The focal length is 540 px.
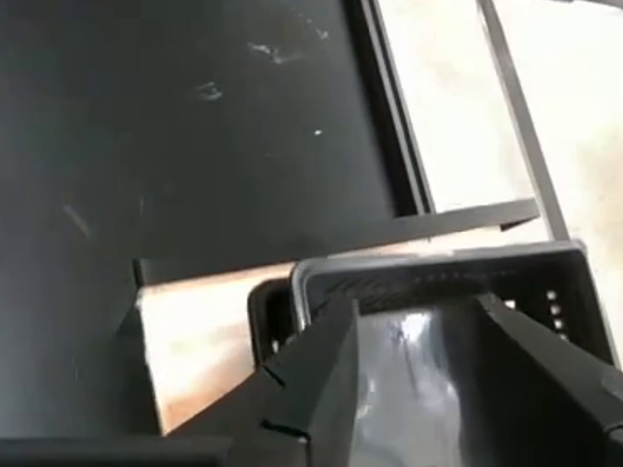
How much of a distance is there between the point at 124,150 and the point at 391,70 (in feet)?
0.80

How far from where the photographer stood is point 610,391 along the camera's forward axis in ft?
0.21

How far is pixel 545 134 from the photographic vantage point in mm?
1658

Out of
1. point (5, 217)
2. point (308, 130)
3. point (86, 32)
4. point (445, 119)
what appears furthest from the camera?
point (445, 119)

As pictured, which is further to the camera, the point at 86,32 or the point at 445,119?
the point at 445,119

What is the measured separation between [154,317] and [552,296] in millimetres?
174

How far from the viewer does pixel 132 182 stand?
0.39 metres

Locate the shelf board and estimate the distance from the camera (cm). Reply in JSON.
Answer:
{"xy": [196, 339], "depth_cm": 23.0}

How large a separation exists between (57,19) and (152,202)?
0.475ft

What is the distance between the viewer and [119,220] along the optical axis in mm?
380

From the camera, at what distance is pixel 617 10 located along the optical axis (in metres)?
2.00

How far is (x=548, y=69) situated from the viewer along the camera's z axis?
175.0cm

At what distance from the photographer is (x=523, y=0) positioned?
1797mm

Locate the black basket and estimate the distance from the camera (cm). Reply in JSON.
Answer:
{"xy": [568, 299], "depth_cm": 23.6}

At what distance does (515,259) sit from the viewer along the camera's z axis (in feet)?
0.75

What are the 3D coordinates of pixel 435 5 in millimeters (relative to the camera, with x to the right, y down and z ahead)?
(373, -686, 1612)

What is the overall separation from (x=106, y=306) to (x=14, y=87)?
0.511ft

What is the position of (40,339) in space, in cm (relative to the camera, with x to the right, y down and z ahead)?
(-16.0, 6.3, 34.4)

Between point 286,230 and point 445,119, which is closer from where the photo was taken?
point 286,230
